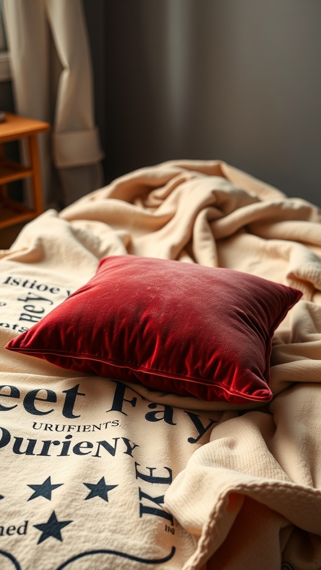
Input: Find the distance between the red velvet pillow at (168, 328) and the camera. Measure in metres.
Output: 1.398 m
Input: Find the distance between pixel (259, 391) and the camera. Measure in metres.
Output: 1.314 m
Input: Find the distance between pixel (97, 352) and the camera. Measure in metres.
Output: 1.433 m
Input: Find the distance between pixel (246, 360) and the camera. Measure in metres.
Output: 1.353 m
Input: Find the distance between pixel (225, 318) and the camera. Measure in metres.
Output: 1.419 m
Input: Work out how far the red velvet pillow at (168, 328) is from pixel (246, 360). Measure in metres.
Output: 0.143 m
